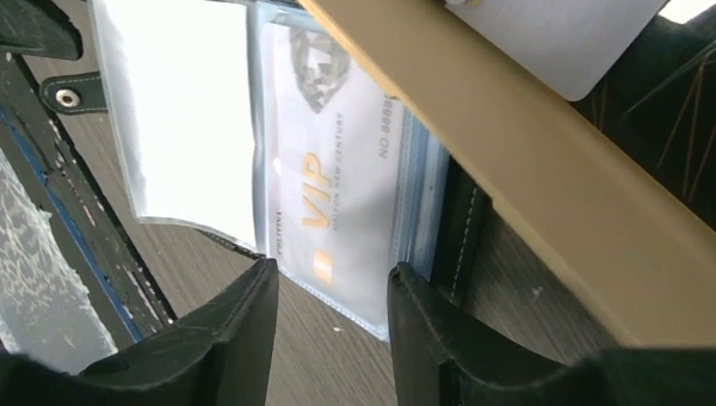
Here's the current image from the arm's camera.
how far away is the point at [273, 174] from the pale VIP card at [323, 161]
roughly 27 mm
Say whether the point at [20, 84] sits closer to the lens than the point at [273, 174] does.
no
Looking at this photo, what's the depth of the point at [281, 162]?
roughly 169 mm
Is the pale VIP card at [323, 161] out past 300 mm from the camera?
no
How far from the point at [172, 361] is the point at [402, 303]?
roughly 53 mm
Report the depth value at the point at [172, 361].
roughly 75 mm
